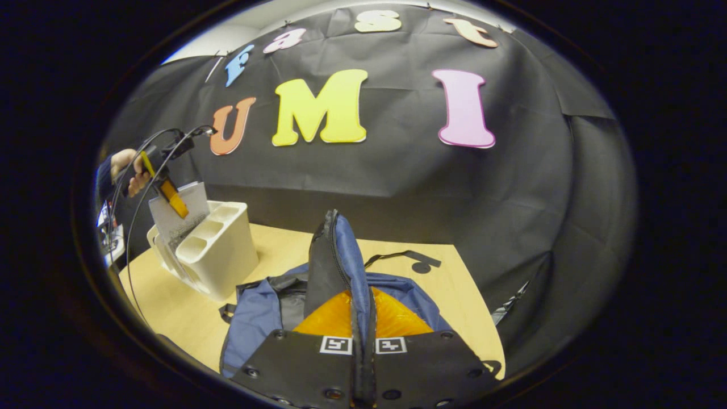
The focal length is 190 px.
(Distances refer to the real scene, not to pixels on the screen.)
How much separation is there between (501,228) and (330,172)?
22.96 inches

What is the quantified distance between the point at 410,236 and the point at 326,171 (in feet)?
1.19

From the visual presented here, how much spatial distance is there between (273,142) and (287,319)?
0.65 metres

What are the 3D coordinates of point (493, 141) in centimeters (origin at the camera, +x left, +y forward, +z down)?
(-34.9, 35.2, -24.0)

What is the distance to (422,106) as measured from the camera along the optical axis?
39.9cm

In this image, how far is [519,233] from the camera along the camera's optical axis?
0.44 metres

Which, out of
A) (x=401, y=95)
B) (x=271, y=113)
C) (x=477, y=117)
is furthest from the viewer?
(x=271, y=113)

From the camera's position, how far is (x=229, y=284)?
1.067 ft

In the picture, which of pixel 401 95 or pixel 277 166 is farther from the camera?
pixel 277 166

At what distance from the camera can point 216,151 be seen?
0.65m

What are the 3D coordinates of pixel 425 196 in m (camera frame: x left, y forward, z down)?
(-0.187, 0.510, -0.082)

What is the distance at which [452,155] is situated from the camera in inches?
16.77

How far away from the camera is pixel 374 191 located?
0.54m

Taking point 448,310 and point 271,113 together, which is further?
point 271,113

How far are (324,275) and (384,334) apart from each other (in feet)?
0.30

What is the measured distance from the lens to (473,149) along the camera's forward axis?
39.9cm

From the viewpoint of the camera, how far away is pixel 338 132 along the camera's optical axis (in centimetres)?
50.3

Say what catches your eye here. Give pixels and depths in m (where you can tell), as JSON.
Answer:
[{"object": "wooden table", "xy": [182, 318]}, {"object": "bag", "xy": [255, 318], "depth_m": 0.251}, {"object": "book", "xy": [190, 222]}, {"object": "bookshelf", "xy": [227, 250], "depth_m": 0.323}]
